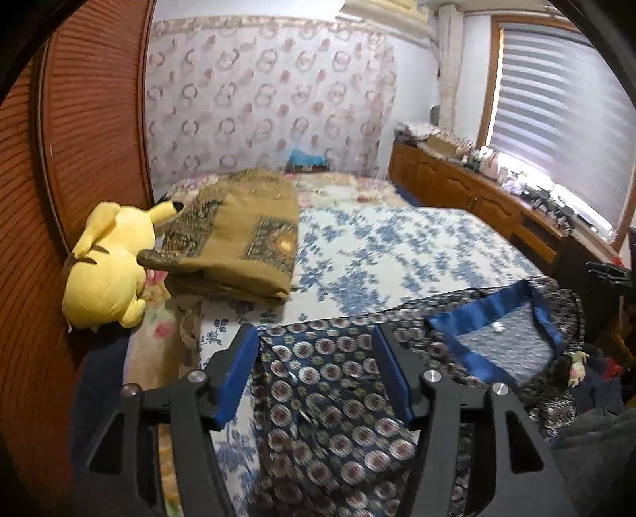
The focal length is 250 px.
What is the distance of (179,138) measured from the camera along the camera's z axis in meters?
1.606

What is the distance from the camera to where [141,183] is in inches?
35.77

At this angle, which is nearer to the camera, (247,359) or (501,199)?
(247,359)

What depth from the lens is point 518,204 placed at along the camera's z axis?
106.6cm

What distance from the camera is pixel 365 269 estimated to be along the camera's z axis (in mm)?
344

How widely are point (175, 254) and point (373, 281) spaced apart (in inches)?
10.11

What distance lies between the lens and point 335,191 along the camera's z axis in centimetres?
134.3

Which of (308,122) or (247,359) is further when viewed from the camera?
(308,122)

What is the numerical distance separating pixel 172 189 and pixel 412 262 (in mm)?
1265

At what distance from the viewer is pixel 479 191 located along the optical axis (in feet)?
4.434

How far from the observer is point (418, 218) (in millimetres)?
514

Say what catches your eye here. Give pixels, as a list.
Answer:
- slatted window blinds (565,115)
- patterned garment (330,382)
- wooden wardrobe (80,131)

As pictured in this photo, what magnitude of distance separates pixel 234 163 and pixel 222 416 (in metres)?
2.171

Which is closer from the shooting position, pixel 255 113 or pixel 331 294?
pixel 331 294

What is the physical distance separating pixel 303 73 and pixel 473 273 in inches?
81.36

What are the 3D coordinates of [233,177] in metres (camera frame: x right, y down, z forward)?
(-0.154, -0.163, 0.421)

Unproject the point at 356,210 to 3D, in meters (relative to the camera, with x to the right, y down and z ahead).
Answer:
(0.086, -0.112, 0.501)

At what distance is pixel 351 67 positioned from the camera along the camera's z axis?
1.614 meters
